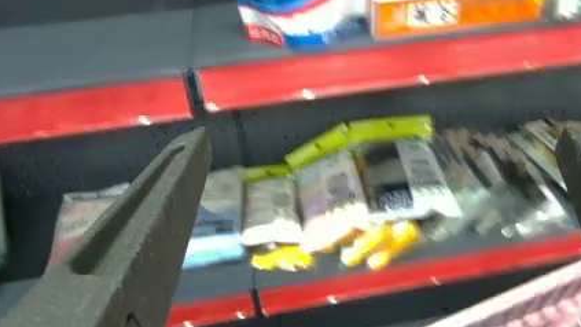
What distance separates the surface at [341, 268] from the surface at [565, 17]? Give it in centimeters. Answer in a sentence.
The distance separating the surface at [341, 268] and the surface at [565, 17] is roughly 48.7cm.
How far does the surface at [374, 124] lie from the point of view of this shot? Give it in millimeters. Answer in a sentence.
Relative to the camera, the surface at [374, 124] sits at a depth of 831mm.
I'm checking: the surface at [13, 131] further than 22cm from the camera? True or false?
true
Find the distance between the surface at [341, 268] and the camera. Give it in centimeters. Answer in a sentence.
The surface at [341, 268] is at a depth of 74.6cm.
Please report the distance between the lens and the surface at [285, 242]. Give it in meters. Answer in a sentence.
The surface at [285, 242] has a depth from the camera of 0.774m.
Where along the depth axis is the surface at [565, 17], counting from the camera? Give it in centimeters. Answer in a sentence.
In this image, the depth of the surface at [565, 17] is roughly 45.6cm.
